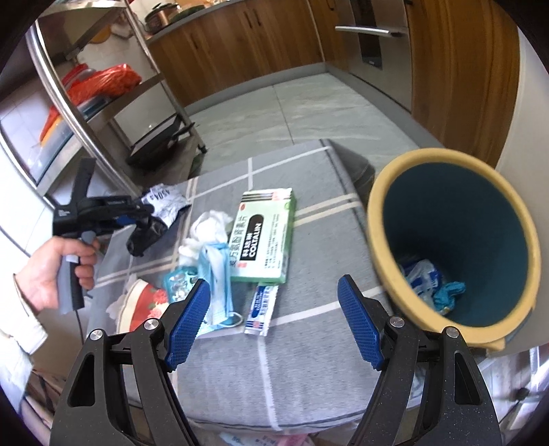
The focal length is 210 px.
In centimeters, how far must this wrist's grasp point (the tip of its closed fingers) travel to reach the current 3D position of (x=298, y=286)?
9.4

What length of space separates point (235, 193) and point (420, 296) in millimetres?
393

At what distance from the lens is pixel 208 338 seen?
206 mm

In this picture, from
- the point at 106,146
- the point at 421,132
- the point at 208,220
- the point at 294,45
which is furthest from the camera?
the point at 294,45

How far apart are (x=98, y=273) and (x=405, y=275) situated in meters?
0.645

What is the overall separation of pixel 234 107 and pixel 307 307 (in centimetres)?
139.8

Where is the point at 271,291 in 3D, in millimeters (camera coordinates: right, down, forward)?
(-4, 66, 209)

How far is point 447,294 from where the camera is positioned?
0.291 meters

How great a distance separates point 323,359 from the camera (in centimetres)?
16.4

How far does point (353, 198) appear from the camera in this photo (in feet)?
0.847

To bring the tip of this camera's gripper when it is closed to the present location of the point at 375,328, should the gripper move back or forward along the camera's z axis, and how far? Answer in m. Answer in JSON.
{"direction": "back", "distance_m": 0.058}

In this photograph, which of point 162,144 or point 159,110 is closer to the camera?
point 162,144

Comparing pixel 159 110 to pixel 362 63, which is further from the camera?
pixel 159 110

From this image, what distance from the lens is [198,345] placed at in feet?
0.667

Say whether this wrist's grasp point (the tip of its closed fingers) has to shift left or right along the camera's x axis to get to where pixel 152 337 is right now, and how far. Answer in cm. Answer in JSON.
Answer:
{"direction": "left", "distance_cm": 4.8}

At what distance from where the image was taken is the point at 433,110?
1.347 ft

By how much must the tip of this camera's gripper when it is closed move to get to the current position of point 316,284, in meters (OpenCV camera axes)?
(0.042, 0.023, 0.082)

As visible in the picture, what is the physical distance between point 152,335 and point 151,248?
1.024 ft

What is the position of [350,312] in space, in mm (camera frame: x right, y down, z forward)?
(38, 43, 95)

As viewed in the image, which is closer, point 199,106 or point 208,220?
point 208,220

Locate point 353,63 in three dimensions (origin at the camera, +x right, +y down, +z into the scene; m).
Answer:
(0.402, -0.836, 0.785)

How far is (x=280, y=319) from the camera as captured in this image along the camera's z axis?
200 mm

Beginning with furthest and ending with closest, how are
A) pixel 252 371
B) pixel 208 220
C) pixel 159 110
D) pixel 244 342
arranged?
pixel 159 110 → pixel 208 220 → pixel 244 342 → pixel 252 371

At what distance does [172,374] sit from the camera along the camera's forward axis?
0.606 feet

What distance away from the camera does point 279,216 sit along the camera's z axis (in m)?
0.254

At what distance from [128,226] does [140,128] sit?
2.657ft

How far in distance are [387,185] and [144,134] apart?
1128mm
